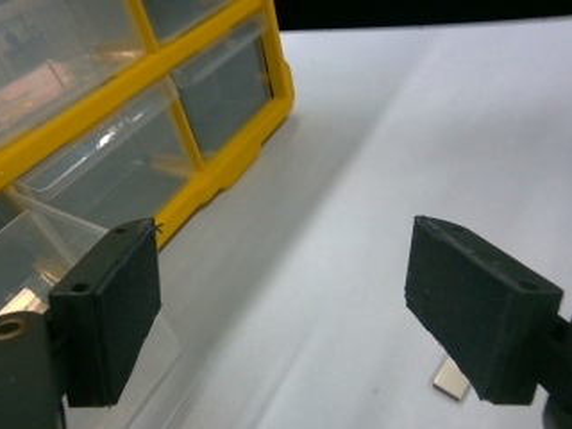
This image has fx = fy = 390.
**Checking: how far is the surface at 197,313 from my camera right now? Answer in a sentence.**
Looking through the camera, the surface at 197,313 is about 23.3 cm away.

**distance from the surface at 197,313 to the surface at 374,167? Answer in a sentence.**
The segment joining the surface at 197,313 and the surface at 374,167 has a length of 17.4 cm.

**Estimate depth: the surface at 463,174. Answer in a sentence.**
The depth at the surface at 463,174 is 28.5 cm.

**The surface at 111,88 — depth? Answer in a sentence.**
The camera sees the surface at 111,88 at a depth of 21.5 cm.

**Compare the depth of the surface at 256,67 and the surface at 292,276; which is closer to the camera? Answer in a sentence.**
Out of the surface at 256,67 and the surface at 292,276, closest to the camera is the surface at 292,276.

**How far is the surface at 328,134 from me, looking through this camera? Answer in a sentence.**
The distance between the camera and the surface at 328,134 comes out to 35.3 cm.

